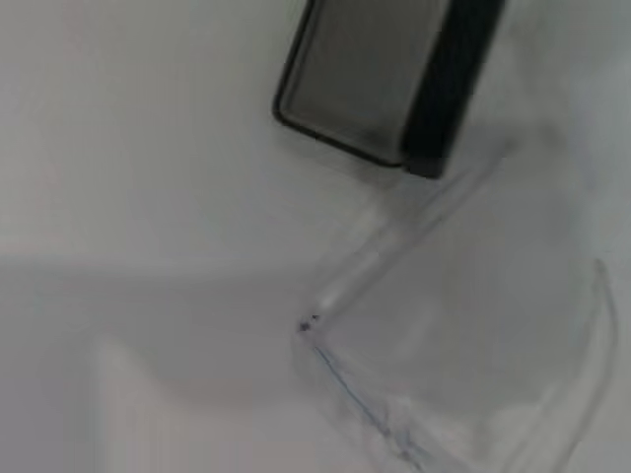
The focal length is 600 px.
which one is more distant the point at (509, 424) or the point at (150, 269) The point at (509, 424) is further.
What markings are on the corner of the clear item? There are a couple of small dark dots at its corner.
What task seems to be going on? Unclear, perhaps handling a clear item
Find the distance between the point at (165, 137) and the camera. Roughly is fine. 0.28 m.
What depth would a depth sensor at the camera report for the spot seen at (385, 80)? Roughly is fine. 0.30 m.
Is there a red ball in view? No, there isn't one.
